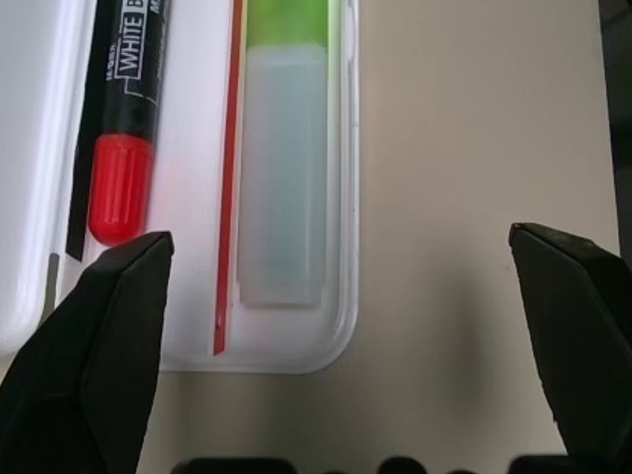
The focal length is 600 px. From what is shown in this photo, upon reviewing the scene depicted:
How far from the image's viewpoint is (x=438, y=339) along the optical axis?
0.166 m

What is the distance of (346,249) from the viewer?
173 millimetres

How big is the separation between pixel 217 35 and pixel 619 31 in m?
0.285

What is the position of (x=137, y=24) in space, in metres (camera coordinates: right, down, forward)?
(-0.057, -0.068, 0.188)

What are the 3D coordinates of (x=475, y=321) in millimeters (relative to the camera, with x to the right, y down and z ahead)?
(43, 23, 166)

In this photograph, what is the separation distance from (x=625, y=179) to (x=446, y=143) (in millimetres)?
829

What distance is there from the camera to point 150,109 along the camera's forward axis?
0.185 m

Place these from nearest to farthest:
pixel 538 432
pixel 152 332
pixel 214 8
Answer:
pixel 152 332
pixel 538 432
pixel 214 8

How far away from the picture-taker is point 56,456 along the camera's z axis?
7.8cm

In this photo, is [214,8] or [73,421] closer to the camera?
[73,421]

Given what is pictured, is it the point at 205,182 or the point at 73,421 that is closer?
the point at 73,421

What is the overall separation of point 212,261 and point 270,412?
0.151 feet

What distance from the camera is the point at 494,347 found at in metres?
0.164

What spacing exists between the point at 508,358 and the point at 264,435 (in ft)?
0.227

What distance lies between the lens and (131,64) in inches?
7.25

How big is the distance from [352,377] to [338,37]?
0.340 feet

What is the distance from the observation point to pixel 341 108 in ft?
0.598

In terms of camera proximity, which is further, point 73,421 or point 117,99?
point 117,99

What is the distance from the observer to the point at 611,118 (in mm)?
373

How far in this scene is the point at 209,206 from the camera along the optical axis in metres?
0.180

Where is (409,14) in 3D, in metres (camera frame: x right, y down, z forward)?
(0.030, -0.072, 0.193)

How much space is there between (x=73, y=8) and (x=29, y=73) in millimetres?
30

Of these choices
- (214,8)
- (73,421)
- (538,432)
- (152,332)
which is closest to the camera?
(73,421)
